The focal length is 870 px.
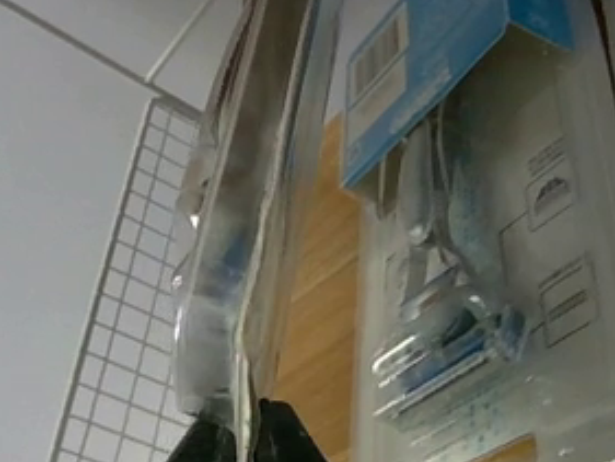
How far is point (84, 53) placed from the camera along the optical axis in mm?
373

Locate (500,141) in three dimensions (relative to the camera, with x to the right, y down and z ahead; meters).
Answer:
(0.053, -0.025, 0.246)

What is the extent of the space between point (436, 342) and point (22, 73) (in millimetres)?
216

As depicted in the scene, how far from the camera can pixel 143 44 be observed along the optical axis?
1.247 ft

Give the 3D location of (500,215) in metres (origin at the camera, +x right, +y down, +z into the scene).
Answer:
(0.051, -0.004, 0.234)

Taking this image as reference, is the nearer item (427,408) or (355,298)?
(427,408)

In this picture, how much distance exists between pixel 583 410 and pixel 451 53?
0.120 m

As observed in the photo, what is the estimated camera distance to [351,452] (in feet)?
0.812

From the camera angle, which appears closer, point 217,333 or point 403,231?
point 217,333

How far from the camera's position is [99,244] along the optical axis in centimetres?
33.3

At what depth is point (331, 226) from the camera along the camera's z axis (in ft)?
1.078

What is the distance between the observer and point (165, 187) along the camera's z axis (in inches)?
14.36

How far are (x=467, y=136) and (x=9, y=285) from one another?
165mm

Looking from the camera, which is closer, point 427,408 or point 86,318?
point 427,408

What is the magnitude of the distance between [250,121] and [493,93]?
0.142 m

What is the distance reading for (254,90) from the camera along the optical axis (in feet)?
0.419

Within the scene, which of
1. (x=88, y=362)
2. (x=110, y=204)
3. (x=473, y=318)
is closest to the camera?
(x=473, y=318)

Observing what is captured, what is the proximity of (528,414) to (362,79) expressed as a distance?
15.4cm

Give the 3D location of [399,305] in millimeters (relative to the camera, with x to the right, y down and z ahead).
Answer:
(26, 21, 245)

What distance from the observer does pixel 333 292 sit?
1.005ft

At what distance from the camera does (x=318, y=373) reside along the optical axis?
291mm

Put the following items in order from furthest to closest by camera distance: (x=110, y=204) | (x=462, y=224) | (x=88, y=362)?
(x=110, y=204) > (x=88, y=362) > (x=462, y=224)

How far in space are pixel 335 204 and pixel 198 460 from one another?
0.755 ft
